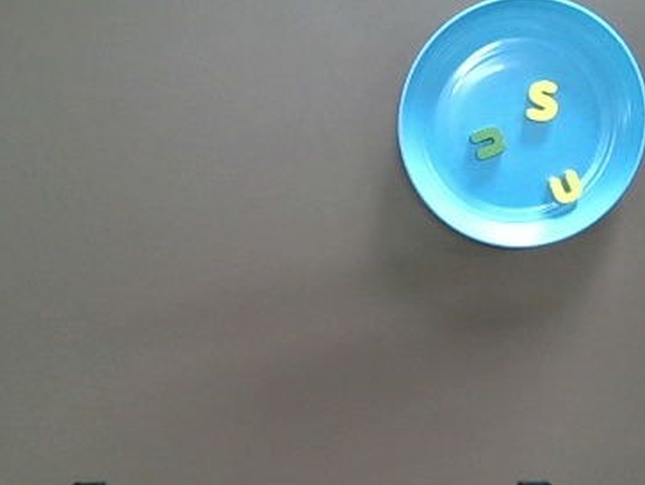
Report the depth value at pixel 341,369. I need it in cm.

60.0

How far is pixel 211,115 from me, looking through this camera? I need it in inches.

22.4

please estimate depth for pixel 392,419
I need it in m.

0.606

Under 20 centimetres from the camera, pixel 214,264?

no

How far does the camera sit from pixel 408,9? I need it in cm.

54.6

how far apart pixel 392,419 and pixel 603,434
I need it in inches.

7.4

